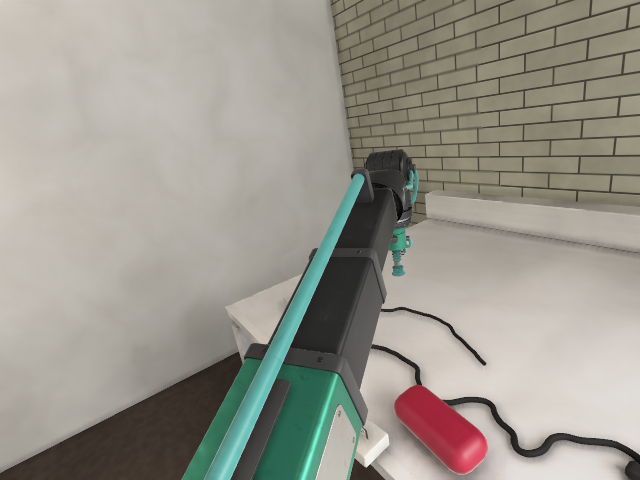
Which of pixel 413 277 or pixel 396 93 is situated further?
pixel 396 93

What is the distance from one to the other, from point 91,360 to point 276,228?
49.80 inches

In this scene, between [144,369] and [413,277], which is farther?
[144,369]

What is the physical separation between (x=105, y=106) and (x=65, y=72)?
0.20 metres

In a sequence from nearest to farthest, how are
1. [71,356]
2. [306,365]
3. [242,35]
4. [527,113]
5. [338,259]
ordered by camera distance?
[306,365]
[338,259]
[527,113]
[71,356]
[242,35]

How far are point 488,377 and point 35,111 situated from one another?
2.03 m

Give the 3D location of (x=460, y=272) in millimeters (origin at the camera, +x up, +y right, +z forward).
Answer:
(-122, 527, 1316)

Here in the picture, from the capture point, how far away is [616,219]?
1.25 meters

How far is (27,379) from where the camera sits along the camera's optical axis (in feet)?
5.67

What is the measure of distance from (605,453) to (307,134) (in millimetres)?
2117

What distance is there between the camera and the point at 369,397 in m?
0.82

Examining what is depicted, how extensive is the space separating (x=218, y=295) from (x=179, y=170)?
2.592 feet

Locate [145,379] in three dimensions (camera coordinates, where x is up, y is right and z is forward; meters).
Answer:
(-0.814, -1.018, 2.046)

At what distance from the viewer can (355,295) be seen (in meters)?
0.34

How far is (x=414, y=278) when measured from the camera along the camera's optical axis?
52.51 inches

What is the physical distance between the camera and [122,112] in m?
1.74

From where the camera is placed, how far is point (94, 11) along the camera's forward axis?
5.286ft

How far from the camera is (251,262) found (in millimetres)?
2286

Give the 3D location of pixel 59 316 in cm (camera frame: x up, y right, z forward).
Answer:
(-38.2, -130.2, 175.4)

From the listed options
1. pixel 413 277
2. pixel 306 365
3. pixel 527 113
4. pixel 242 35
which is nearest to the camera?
pixel 306 365

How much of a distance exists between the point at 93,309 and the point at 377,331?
5.127 ft

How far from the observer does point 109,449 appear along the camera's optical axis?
1758 millimetres

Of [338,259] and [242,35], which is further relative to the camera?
[242,35]
